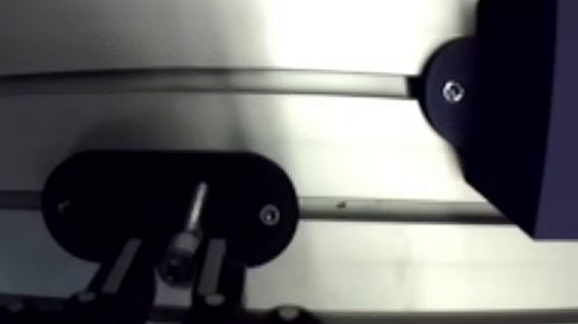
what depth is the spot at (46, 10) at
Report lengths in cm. 20.3 centimetres
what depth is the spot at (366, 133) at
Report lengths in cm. 21.5 centimetres
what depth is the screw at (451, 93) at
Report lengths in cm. 20.3 centimetres
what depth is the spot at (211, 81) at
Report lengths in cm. 21.5 centimetres
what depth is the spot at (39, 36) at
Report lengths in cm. 20.5 centimetres
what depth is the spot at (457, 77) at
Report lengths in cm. 20.1 centimetres
